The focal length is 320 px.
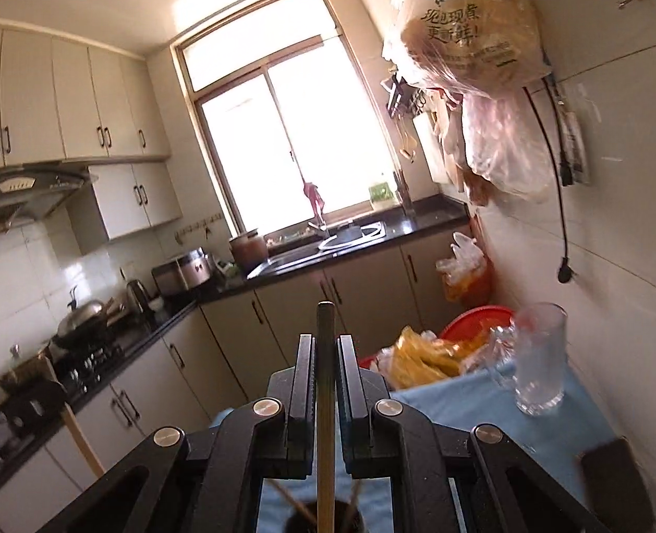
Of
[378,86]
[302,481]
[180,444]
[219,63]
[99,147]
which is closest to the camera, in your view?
[180,444]

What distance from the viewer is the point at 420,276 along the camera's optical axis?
4.676 ft

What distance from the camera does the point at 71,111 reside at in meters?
1.099

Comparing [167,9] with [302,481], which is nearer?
[302,481]

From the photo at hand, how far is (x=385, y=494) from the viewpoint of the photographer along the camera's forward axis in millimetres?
347

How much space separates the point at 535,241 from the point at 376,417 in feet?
2.620

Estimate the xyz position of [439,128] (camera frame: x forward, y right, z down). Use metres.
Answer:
(1.032, 0.407, -0.496)

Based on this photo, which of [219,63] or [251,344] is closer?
[251,344]

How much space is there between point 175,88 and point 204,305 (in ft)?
5.089

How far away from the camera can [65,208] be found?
1.375 metres

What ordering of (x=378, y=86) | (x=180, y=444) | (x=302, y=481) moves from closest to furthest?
(x=180, y=444) → (x=302, y=481) → (x=378, y=86)

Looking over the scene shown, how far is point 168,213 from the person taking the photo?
194.4cm

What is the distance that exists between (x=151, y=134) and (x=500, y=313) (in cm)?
218.4

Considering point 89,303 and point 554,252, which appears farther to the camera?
point 89,303

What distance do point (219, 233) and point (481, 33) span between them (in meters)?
2.020

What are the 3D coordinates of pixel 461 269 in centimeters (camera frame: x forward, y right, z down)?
(116.0, 51.3, 1.2)

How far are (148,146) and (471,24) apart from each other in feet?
6.577

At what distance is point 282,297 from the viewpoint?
1.557 m

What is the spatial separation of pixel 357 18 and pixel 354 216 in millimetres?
1320

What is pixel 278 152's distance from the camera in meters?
2.003

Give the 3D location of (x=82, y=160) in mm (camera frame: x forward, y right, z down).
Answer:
(1191, -1231, -529)

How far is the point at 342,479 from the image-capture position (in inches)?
15.61

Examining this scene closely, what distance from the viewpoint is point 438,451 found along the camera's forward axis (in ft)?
0.206
